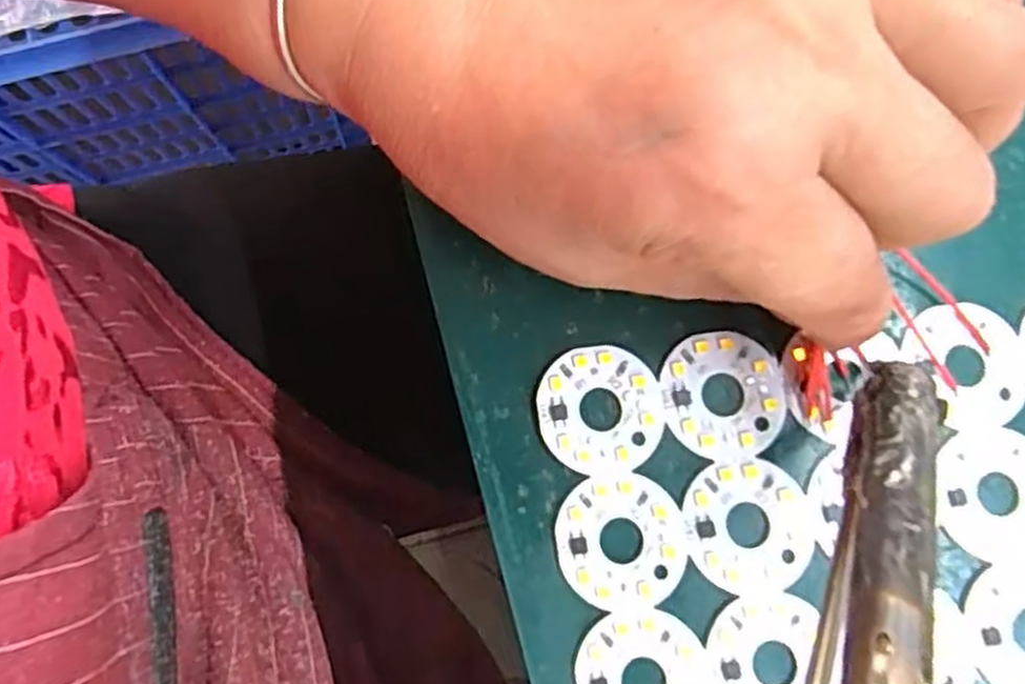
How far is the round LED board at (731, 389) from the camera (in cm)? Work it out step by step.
Edges: (723, 331), (723, 464)
Actual span: about 3.3 cm
Span in the image = 464 - 331 = 133 px
Focal length: about 770 px
Depth = focal length * actual span / span in the image = 770 * 3.3 / 133 = 19.1 cm
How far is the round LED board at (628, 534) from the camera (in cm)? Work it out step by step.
Edges: (620, 477), (620, 611)
Actual span: about 3.2 cm
Span in the image = 611 - 477 = 134 px
Depth = focal length * actual span / span in the image = 770 * 3.2 / 134 = 18.4 cm
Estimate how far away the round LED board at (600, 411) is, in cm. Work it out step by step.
Edges: (535, 409), (665, 409)
Actual span: about 3.2 cm
Span in the image = 665 - 535 = 130 px
Depth = focal length * actual span / span in the image = 770 * 3.2 / 130 = 19.0 cm
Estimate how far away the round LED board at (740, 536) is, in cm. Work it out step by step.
Edges: (755, 459), (755, 597)
Actual span: about 3.3 cm
Span in the image = 597 - 459 = 138 px
Depth = focal length * actual span / span in the image = 770 * 3.3 / 138 = 18.4 cm
